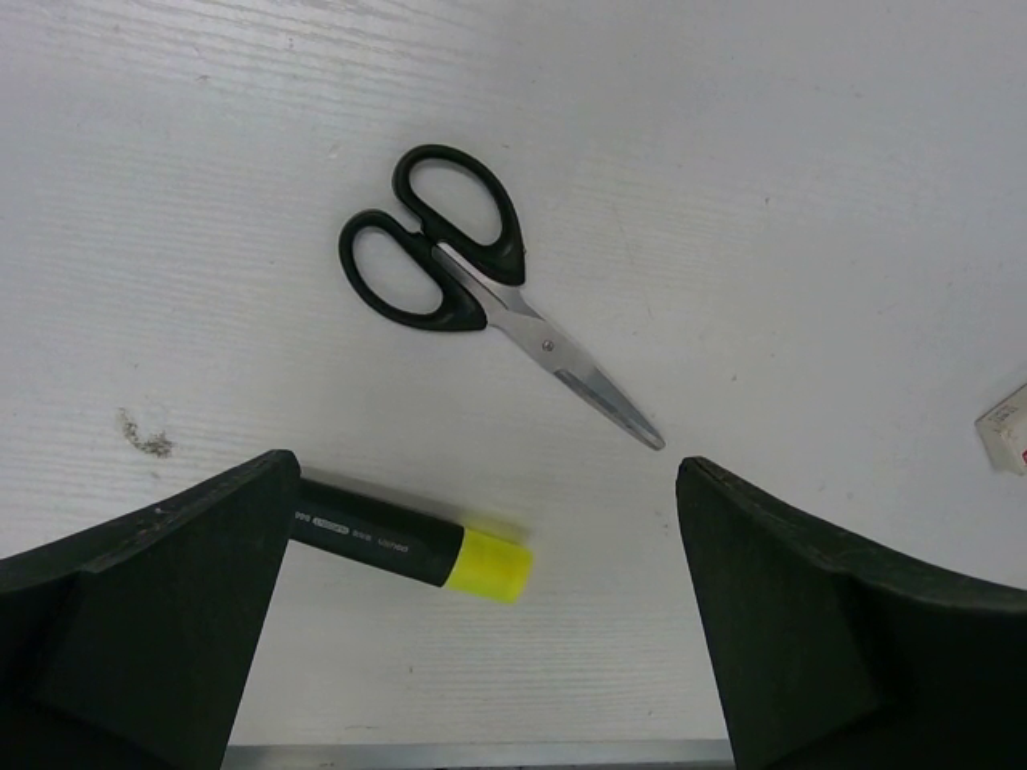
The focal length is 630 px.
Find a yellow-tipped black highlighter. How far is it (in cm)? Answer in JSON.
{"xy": [437, 552], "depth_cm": 25.0}
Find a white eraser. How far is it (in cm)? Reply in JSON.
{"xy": [1003, 425], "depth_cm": 29.4}
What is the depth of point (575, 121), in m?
0.229
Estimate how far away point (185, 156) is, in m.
0.208
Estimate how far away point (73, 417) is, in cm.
22.3
